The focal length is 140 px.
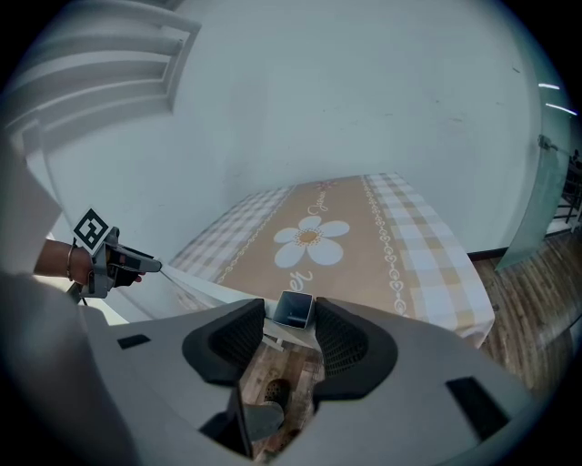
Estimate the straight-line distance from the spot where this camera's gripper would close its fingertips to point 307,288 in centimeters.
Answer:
10.4

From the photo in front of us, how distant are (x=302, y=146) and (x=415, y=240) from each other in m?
0.640

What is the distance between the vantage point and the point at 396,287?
152 millimetres

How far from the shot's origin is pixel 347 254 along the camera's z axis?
0.749 ft

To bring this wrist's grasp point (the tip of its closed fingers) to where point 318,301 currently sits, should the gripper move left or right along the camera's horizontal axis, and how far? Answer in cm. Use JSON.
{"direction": "right", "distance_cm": 2.8}

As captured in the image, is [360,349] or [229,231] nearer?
[360,349]

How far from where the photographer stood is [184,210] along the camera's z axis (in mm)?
832

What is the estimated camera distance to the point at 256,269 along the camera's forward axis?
263mm

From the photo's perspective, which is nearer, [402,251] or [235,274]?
[402,251]

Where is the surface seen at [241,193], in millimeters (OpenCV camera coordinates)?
(-340, -265, 910)

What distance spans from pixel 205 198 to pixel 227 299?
3.627 ft

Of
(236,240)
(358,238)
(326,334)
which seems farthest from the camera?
(236,240)

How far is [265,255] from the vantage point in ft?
0.963

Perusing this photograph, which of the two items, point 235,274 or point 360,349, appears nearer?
point 360,349

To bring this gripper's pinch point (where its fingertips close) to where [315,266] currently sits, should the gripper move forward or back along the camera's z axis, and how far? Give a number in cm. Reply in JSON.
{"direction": "forward", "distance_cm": 12.4}

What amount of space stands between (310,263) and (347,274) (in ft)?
0.221

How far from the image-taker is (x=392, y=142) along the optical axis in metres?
0.476

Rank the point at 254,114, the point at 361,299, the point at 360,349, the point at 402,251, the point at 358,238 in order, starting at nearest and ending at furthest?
the point at 360,349 < the point at 361,299 < the point at 402,251 < the point at 358,238 < the point at 254,114

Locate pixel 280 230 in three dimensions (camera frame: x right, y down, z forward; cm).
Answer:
(-2.5, -0.2, 35.9)

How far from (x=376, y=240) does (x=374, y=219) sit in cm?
7.1

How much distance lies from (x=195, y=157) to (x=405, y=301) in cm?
130.6

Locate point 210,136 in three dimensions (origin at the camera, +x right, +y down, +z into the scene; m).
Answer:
(-0.525, -0.629, 0.723)

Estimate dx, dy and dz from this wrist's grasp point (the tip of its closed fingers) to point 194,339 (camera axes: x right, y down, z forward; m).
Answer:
(-0.034, -0.007, -0.064)

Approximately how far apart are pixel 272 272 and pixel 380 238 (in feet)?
0.704

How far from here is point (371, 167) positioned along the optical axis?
57.4 cm

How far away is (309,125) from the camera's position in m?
0.556

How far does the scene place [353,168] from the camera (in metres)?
0.608
